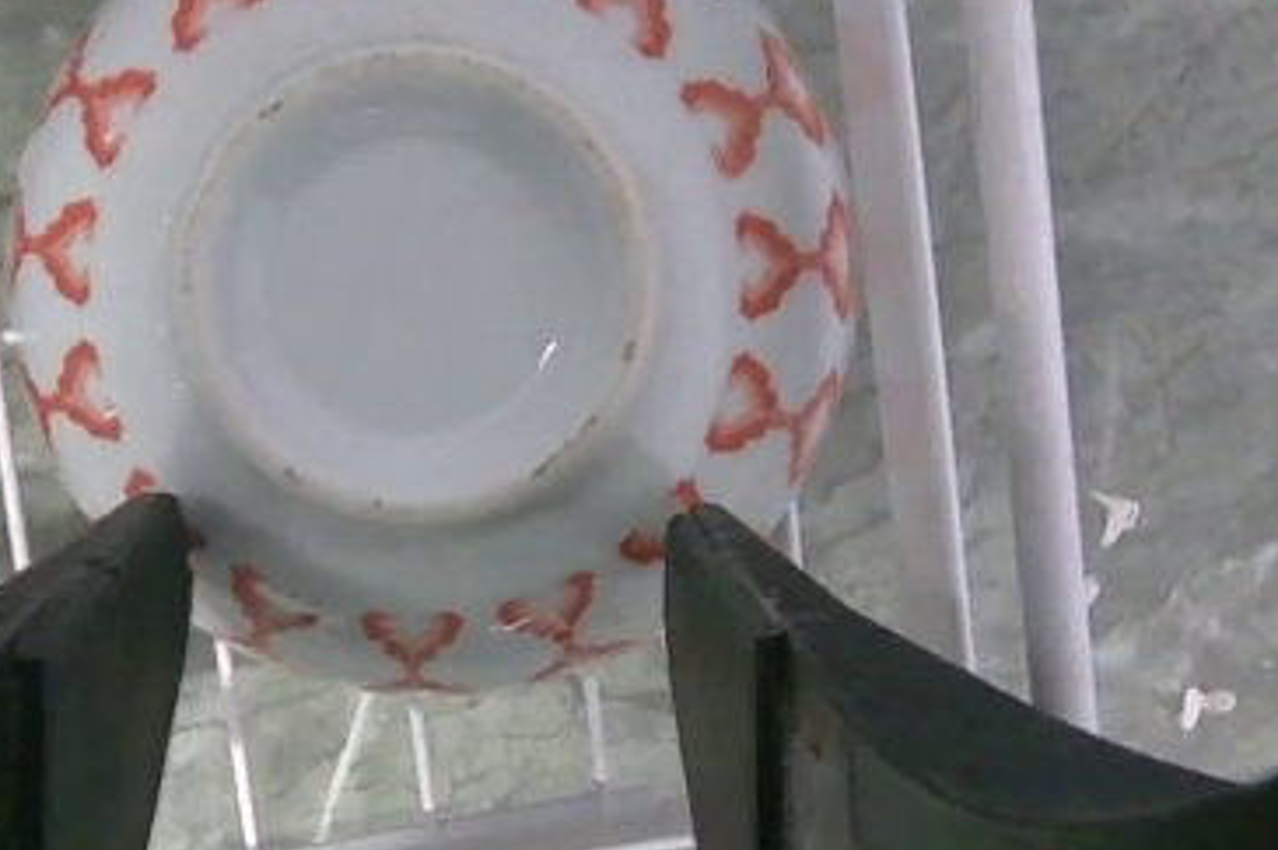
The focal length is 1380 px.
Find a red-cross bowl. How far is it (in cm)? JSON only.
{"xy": [421, 271], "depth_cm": 14.5}
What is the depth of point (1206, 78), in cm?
26.0
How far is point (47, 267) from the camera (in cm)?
15.2
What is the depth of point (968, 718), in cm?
8.6
